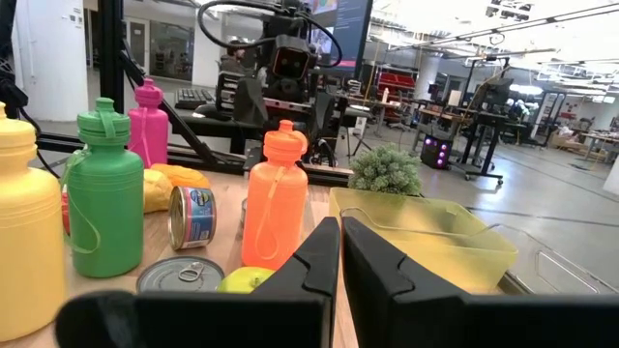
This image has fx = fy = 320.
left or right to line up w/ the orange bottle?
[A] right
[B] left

B

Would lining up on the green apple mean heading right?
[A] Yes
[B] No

B

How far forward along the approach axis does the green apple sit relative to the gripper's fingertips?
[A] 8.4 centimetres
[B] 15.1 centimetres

B

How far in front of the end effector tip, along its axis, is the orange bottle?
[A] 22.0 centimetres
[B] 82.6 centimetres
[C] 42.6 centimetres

A

